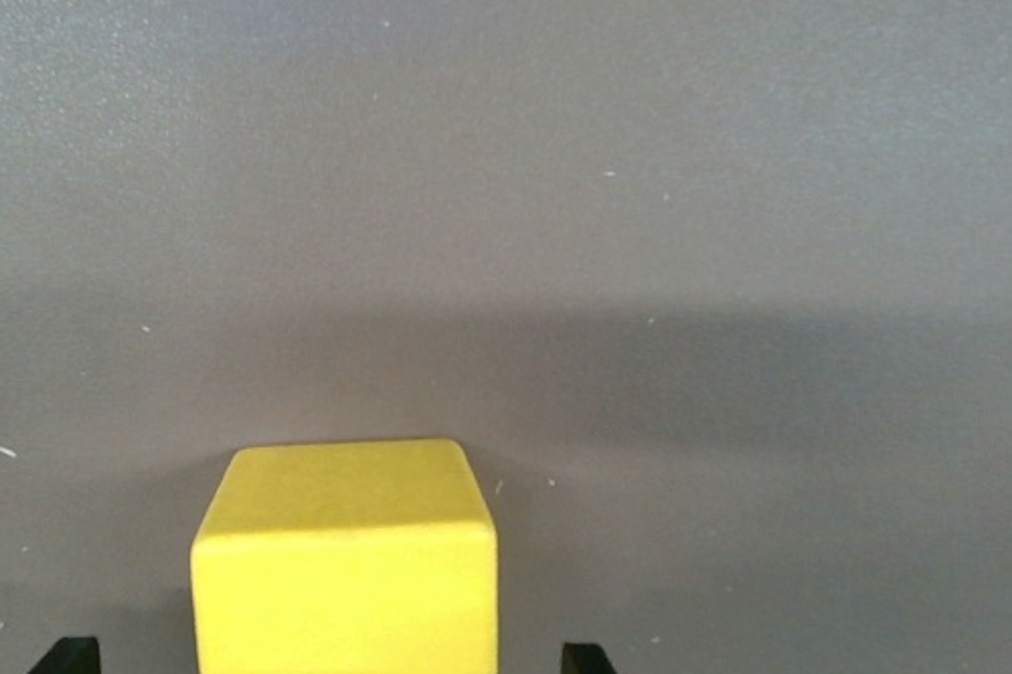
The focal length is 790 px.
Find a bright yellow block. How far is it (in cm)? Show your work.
Pixel: (341, 557)
Opposite edges: (196, 622), (497, 609)
Apparent span = sqrt((497 - 196)^2 + (622 - 609)^2) = 301 px
Actual span ≈ 5.0 cm
Depth = focal length * actual span / apparent span = 790 * 5.0 / 301 = 13.1 cm
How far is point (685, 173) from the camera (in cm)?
16.0
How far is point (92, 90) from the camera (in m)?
0.154
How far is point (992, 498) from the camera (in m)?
0.176
